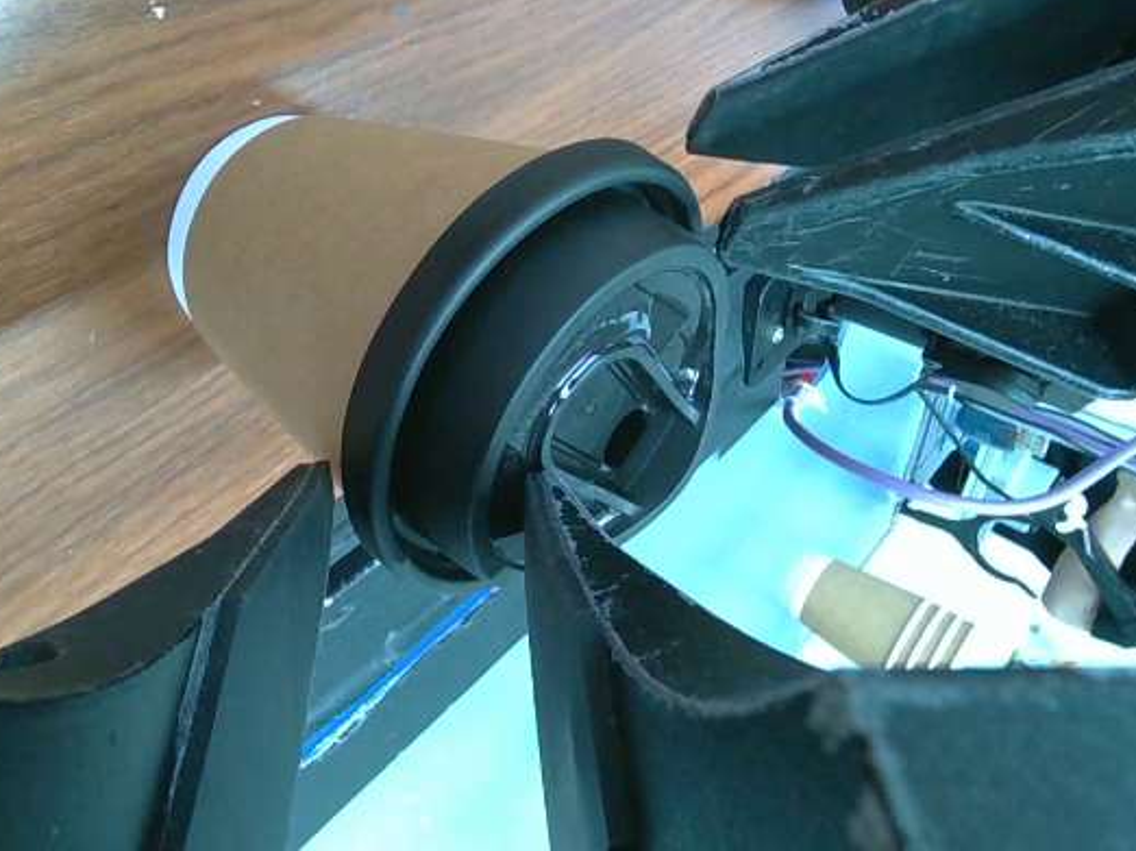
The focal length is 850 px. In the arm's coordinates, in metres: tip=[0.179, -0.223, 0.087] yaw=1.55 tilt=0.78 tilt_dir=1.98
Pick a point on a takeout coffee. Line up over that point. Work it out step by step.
Takeout coffee: at (327, 264)
Spot straight below the gripper: (421, 475)
Error right in the picture ≈ 0.000 m
Error up in the picture ≈ 0.032 m
Picture right, in the arm's axes = (cos(yaw), sin(yaw)) = (cos(1.55), sin(1.55)) = (0.021, 1.000)
Picture up, in the arm's axes = (-sin(yaw), cos(yaw)) = (-1.000, 0.021)
Move = error right · picture right + error up · picture up = 0.000 · (0.021, 1.000) + 0.032 · (-1.000, 0.021) = (-0.032, 0.001) m
Goal = tip + move = (0.179, -0.223) + (-0.032, 0.001) = (0.147, -0.222) m
Distance to move = √((-0.032)² + 0.001²) = 0.032 m
Lined up already (within 0.02 m)? 0.032 ≥ 0.02, so no
